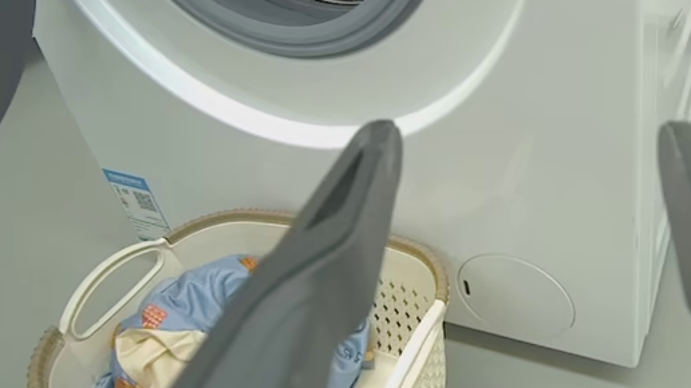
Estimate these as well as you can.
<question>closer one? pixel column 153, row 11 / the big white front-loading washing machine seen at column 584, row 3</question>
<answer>It looks like the big white front-loading washing machine seen at column 584, row 3 is nearer.</answer>
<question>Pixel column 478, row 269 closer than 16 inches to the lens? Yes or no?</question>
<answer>no</answer>
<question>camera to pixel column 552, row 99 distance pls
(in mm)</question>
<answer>I'd say 427 millimeters.</answer>
